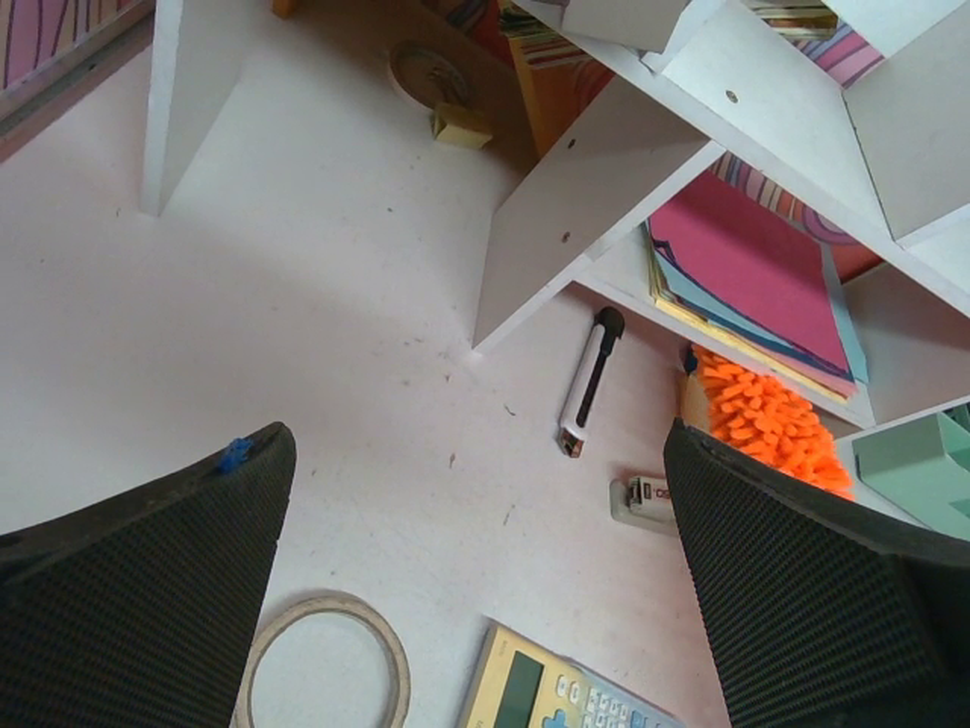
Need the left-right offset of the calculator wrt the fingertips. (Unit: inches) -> Right 1.1 inches
